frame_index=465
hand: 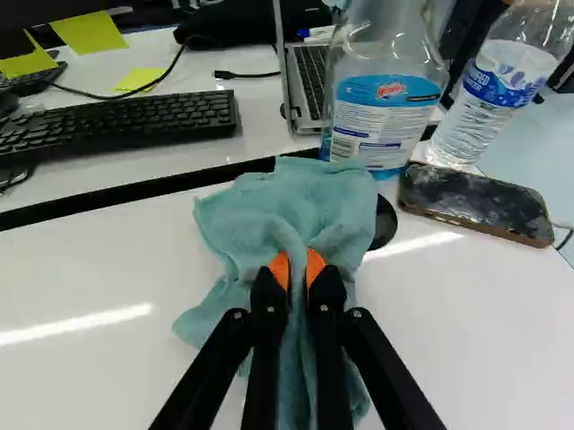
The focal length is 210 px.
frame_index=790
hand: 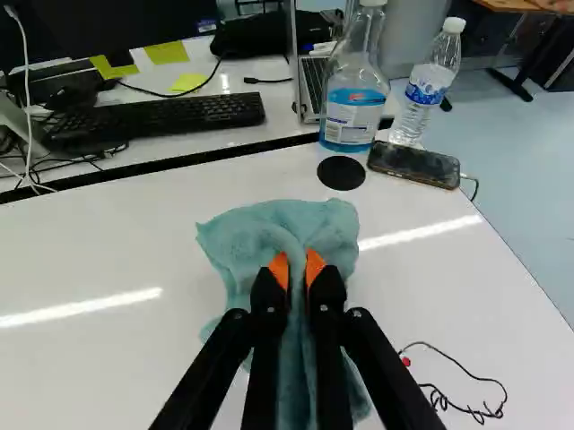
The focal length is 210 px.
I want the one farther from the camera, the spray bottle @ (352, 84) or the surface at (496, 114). surface at (496, 114)
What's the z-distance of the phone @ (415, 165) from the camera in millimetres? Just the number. 398
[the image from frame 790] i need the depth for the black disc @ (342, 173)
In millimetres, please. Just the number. 402
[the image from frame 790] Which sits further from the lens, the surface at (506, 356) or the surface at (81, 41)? surface at (81, 41)
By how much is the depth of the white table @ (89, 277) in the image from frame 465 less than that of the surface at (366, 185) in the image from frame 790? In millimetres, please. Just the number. 179
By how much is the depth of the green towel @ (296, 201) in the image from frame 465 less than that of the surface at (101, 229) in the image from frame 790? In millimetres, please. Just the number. 163
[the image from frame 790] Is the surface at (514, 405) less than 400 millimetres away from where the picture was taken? yes
